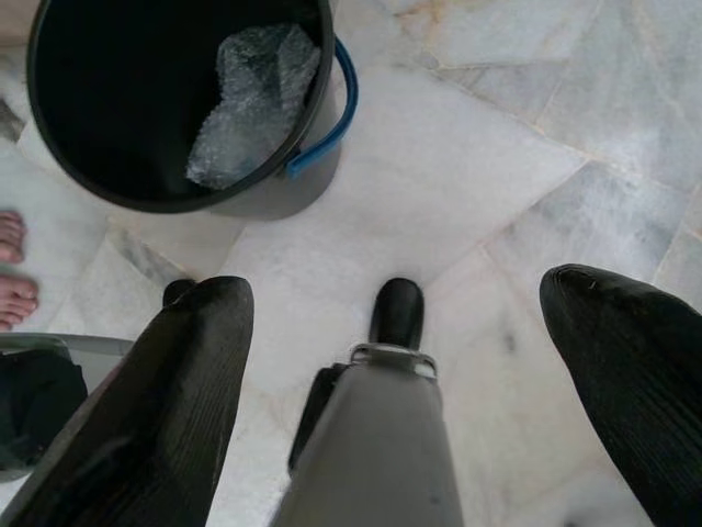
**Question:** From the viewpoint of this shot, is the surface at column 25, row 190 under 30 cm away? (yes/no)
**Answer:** no

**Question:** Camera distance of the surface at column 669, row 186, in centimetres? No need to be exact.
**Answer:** Approximately 60 cm.

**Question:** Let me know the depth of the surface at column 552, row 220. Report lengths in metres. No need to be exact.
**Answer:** Around 0.62 m.

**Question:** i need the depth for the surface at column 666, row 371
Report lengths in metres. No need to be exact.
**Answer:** It's about 0.06 m away.

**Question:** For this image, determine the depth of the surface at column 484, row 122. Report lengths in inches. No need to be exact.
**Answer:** Estimated at 24 in.

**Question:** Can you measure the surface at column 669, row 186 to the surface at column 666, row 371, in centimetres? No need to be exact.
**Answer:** Somewhere around 67 cm.

